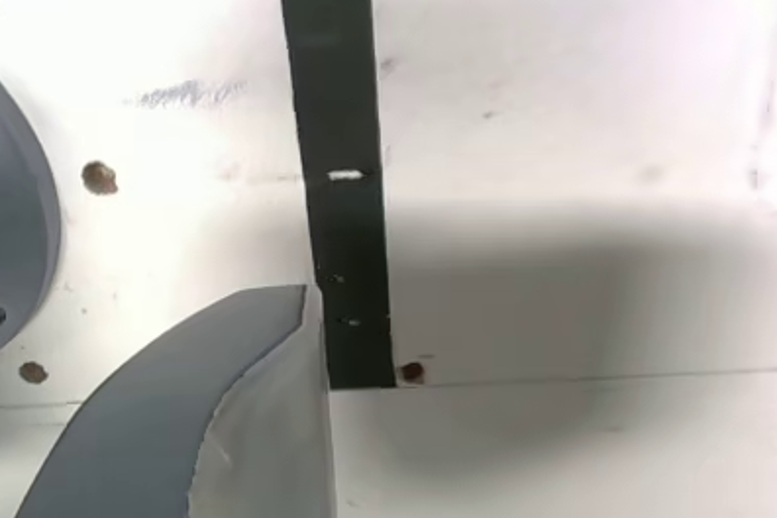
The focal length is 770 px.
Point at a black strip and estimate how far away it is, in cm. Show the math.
Pixel: (338, 150)
Edges: (298, 143), (378, 135)
Apparent size = √((378 − 298)² + (143 − 135)²) = 80 px
True size ≈ 2.0 cm
Depth = focal length × true size ÷ apparent size = 770 × 2.0 ÷ 80 = 19.2 cm
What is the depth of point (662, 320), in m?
0.215
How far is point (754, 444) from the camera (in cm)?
24.1
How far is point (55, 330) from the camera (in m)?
0.224
